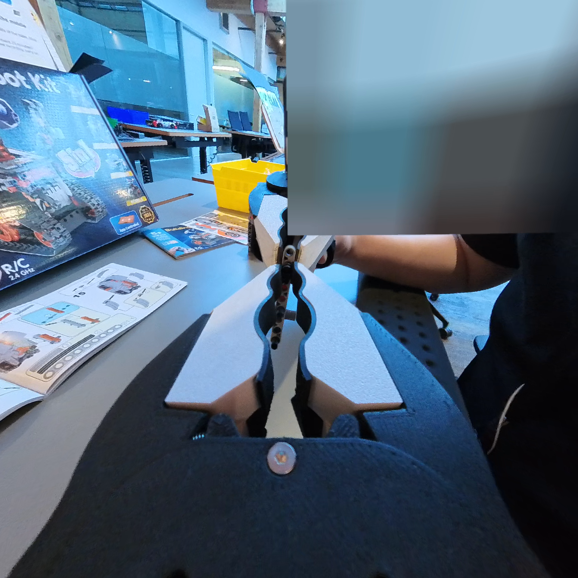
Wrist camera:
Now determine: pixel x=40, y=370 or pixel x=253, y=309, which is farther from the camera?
pixel x=40, y=370
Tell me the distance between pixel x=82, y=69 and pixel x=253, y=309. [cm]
approximately 202.9 cm
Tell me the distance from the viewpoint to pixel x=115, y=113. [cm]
approximately 226.5 cm
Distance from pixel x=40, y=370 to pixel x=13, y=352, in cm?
approximately 3.8 cm
